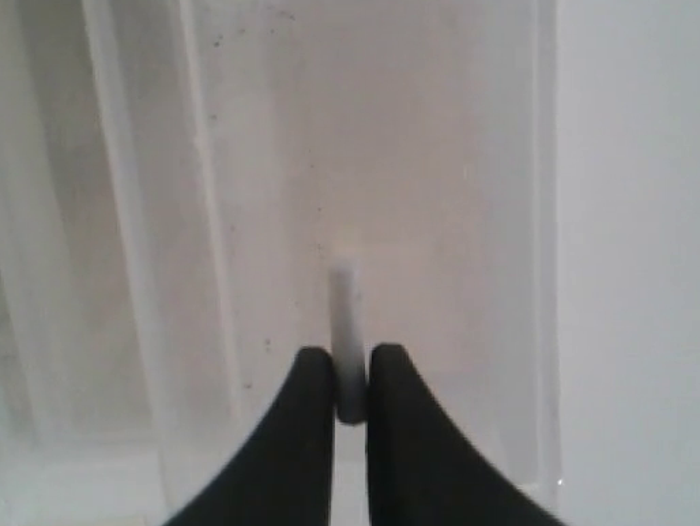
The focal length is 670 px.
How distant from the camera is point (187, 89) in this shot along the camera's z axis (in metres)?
0.17

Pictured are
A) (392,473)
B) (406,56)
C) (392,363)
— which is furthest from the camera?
(406,56)

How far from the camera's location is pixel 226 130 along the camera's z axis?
0.593ft

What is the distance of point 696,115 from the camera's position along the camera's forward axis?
0.18 metres

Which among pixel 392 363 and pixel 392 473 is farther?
pixel 392 363

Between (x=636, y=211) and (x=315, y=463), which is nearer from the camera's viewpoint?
(x=315, y=463)

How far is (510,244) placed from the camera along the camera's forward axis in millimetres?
183

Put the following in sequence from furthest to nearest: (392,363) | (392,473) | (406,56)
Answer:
(406,56) > (392,363) > (392,473)

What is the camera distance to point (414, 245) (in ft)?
0.62

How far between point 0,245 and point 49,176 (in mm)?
25

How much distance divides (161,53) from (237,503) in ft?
0.43

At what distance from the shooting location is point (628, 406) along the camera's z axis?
0.20 metres

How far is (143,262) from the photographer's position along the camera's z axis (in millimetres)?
197

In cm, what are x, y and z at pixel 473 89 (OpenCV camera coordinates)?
(3.2, -4.5, 17.0)

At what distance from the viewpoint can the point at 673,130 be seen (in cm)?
17.7

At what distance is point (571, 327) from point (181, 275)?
11.4 cm

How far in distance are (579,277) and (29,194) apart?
0.16 meters

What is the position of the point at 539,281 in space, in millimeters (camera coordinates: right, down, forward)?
(53, 5, 187)

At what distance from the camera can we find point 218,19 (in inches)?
6.77

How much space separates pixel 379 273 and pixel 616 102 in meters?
0.08

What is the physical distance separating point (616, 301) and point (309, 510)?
0.473ft

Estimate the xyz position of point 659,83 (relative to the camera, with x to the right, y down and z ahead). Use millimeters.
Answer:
(81, -47, 173)

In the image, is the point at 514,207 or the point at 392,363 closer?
the point at 392,363
